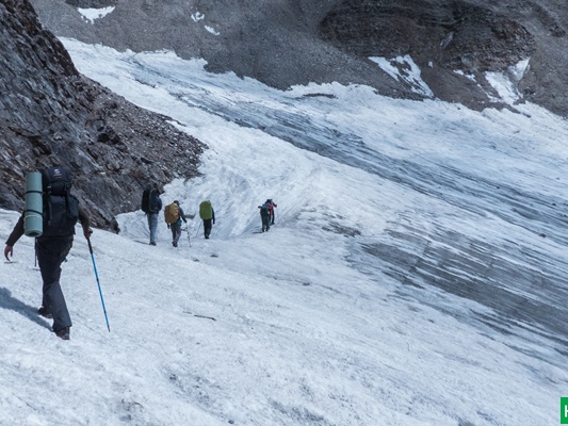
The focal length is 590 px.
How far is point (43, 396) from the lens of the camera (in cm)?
460

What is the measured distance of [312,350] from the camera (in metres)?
8.43

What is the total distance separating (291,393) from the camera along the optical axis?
6.71 m

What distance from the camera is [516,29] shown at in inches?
2419

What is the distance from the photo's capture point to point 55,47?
24692mm

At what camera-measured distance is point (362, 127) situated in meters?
43.5

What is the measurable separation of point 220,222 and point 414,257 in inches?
298

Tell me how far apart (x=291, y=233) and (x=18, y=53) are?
11441 millimetres

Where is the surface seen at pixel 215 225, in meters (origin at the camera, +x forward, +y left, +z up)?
(22.46, 2.61, -0.47)

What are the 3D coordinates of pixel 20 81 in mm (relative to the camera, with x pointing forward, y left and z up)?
(19415, 8787, 4394)

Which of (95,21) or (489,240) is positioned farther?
(95,21)

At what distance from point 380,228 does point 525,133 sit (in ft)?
105

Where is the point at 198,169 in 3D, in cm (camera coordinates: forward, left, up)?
(2710, 394, 200)

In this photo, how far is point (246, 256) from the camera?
1612cm

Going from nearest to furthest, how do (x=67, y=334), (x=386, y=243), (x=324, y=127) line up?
(x=67, y=334) → (x=386, y=243) → (x=324, y=127)

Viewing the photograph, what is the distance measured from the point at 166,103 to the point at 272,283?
81.5ft

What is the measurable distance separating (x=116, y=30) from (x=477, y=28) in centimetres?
3730

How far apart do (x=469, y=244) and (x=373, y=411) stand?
16501 millimetres

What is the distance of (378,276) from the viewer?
16884 mm

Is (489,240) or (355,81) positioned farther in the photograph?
(355,81)

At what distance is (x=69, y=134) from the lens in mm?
20896

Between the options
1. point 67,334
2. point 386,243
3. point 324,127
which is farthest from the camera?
point 324,127

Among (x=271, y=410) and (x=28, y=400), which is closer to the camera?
(x=28, y=400)
